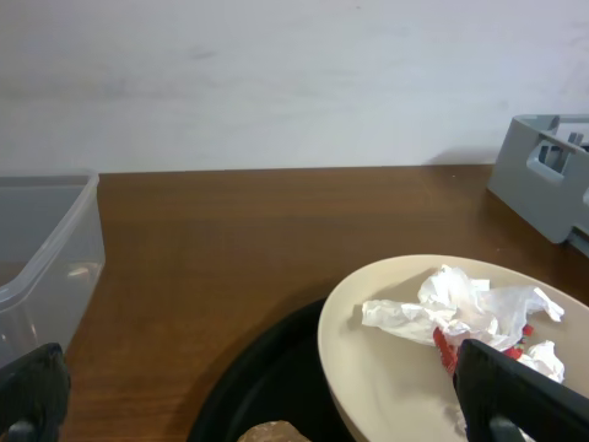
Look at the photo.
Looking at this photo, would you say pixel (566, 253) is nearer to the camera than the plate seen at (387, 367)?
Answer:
no
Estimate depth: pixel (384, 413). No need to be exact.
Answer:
I'd say 26 centimeters.
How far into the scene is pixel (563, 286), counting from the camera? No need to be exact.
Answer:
That's 41 centimeters.
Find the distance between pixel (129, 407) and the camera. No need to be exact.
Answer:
Pixel (129, 407) sits about 26 centimeters away.
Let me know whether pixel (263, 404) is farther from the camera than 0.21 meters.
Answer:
yes
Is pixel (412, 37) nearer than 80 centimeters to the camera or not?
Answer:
yes
